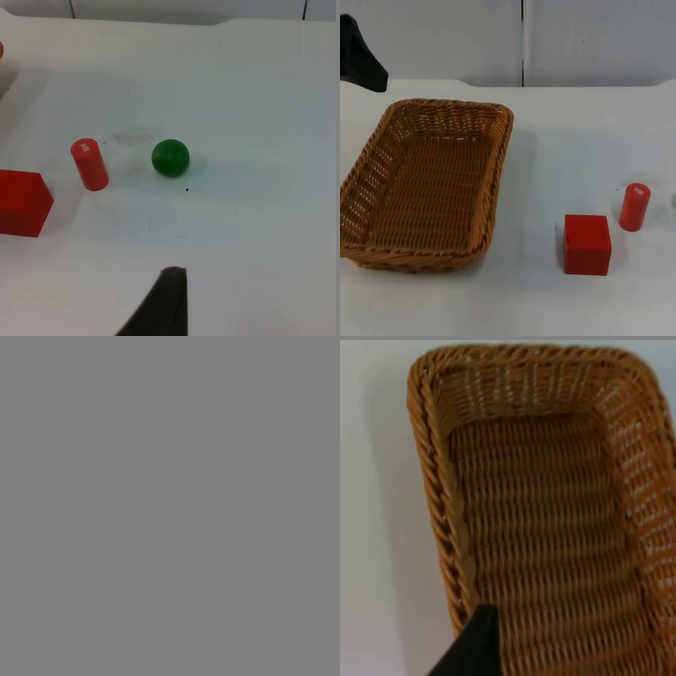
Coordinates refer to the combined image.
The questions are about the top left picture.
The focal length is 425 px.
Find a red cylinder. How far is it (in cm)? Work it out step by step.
Position in the image: (90, 165)
Endpoints: (78, 168), (103, 160)
Apparent size = √((103 - 78)² + (168 - 160)²) = 26 px
Actual size ≈ 2.8 cm
Distance = focal length × actual size / apparent size = 425 × 2.8 / 26 = 45.8 cm
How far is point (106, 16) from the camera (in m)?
0.762
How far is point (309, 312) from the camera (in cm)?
40.1
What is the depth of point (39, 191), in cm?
45.0
